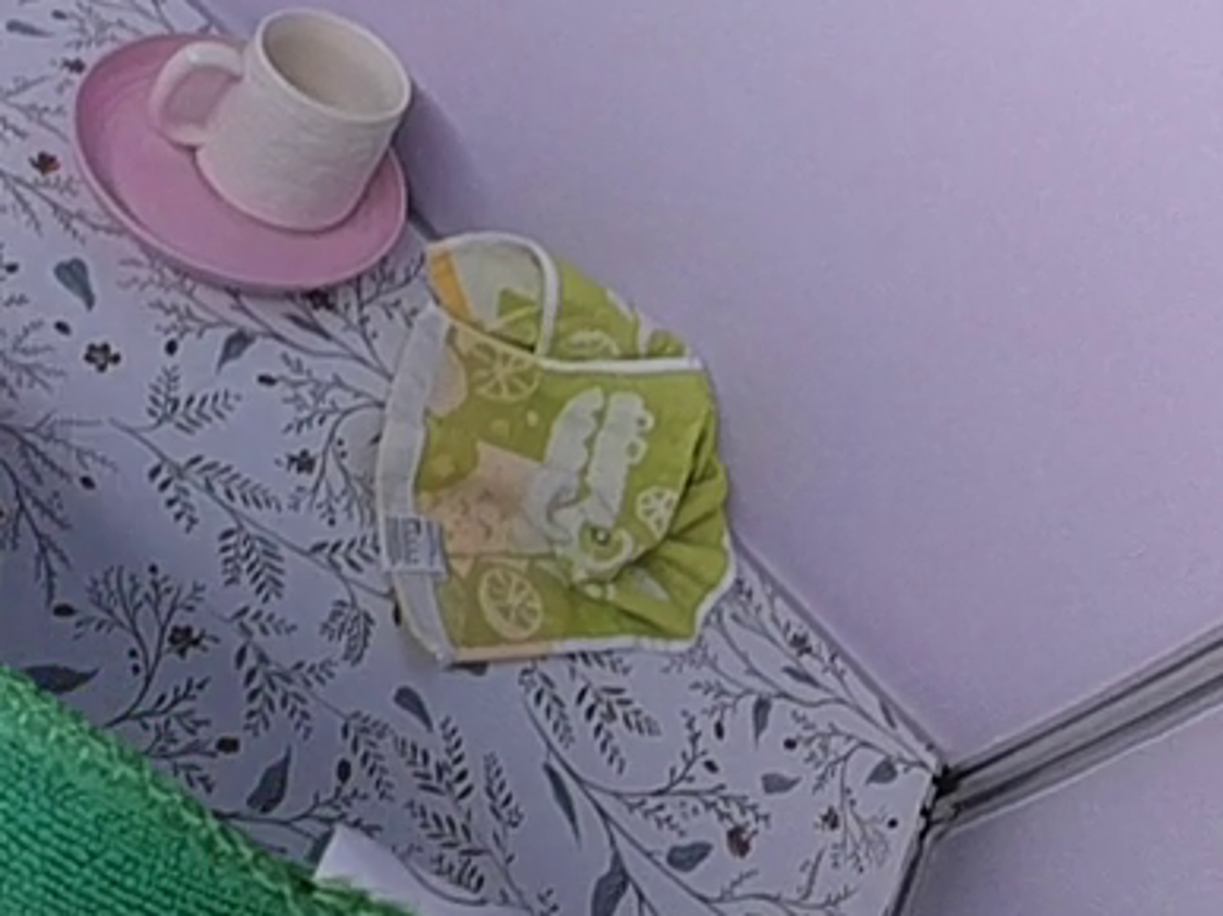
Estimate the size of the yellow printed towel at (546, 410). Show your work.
Physical size: about 21.7 cm
Edge pixels: (535, 243), (564, 653)
Size in the image = sqrt((564 - 535)^2 + (653 - 243)^2) = 411 px
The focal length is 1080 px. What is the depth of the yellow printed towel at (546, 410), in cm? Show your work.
Depth = focal length * physical size / size in the image = 1080 * 21.7 / 411 = 57.0 cm
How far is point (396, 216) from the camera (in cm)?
58.7
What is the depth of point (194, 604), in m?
0.429
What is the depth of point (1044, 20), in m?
0.443
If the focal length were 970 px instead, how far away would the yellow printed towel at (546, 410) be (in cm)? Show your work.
Depth = focal length * physical size / size in the image = 970 * 21.7 / 411 = 51.2 cm
